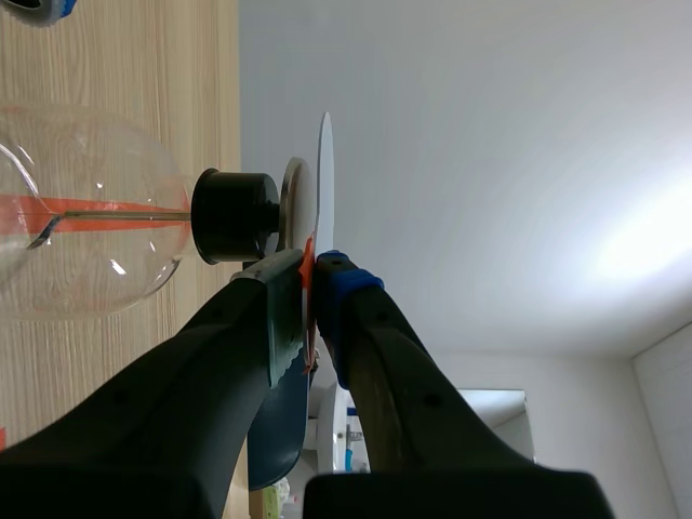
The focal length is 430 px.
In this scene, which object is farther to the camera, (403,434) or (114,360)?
(114,360)

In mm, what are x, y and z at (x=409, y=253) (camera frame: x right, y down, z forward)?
(235, -15, 1761)

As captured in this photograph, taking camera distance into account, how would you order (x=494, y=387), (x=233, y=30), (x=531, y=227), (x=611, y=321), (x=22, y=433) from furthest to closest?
(x=494, y=387), (x=611, y=321), (x=531, y=227), (x=233, y=30), (x=22, y=433)

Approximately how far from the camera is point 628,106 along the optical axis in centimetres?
108.9

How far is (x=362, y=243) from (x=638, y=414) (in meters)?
2.244

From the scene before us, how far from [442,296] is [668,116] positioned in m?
1.196

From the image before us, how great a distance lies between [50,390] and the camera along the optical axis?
0.237m

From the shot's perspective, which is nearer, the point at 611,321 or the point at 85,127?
the point at 85,127

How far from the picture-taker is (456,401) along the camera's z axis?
0.221 feet

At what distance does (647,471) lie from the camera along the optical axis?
247.6 cm

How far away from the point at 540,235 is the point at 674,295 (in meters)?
0.908

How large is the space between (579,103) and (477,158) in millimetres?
301

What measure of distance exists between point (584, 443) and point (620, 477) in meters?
0.243

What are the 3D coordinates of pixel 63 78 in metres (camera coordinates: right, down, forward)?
(-0.170, -0.105, 0.244)

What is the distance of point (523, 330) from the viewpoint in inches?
94.25

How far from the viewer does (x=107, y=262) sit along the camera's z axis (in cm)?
15.7

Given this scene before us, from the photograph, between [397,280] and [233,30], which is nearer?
[233,30]

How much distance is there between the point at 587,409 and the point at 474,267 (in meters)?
1.593

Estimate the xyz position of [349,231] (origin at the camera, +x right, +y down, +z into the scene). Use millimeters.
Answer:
(-10, -98, 1643)

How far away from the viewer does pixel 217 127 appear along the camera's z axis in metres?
0.480

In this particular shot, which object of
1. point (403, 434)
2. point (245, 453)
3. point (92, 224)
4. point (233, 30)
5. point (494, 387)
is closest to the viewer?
point (403, 434)

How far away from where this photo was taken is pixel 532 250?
5.552ft

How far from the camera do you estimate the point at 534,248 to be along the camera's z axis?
167.6 cm
